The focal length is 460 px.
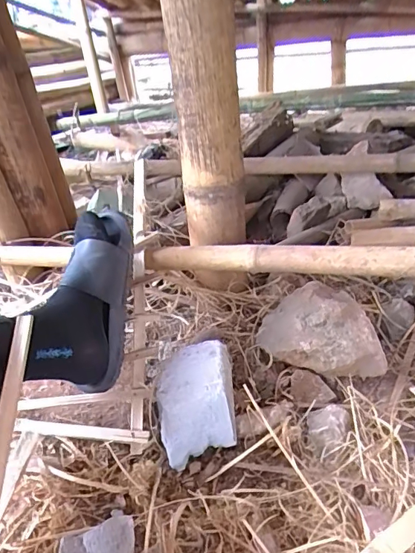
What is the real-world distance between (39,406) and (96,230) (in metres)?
0.272

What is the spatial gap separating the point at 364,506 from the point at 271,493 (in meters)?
0.111

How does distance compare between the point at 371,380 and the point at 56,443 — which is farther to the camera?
the point at 371,380

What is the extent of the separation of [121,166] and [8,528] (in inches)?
40.02

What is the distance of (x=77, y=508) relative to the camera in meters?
0.525

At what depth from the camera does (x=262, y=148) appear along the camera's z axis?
5.094ft

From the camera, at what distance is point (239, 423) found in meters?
0.632

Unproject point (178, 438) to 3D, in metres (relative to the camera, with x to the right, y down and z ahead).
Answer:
(-0.037, 0.211, 0.584)

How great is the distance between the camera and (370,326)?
0.713m

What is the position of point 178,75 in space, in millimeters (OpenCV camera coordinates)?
(-44, -307, 727)

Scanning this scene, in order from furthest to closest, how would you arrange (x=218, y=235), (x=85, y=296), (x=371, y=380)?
(x=218, y=235)
(x=371, y=380)
(x=85, y=296)

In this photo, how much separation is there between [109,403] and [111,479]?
0.141 meters

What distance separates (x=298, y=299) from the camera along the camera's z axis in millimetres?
766

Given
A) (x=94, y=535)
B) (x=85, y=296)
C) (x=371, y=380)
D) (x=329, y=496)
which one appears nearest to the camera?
(x=94, y=535)

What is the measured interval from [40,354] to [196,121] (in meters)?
0.428

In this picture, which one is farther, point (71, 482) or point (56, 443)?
point (56, 443)

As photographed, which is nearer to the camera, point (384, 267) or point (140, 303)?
point (384, 267)

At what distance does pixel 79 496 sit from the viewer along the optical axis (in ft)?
1.761

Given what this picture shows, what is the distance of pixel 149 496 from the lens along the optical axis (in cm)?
54.6

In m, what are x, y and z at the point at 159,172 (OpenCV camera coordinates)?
(-0.141, -0.302, 1.371)

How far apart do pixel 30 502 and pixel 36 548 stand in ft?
0.184

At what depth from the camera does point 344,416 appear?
607 mm

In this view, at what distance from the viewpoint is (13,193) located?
95.9 centimetres
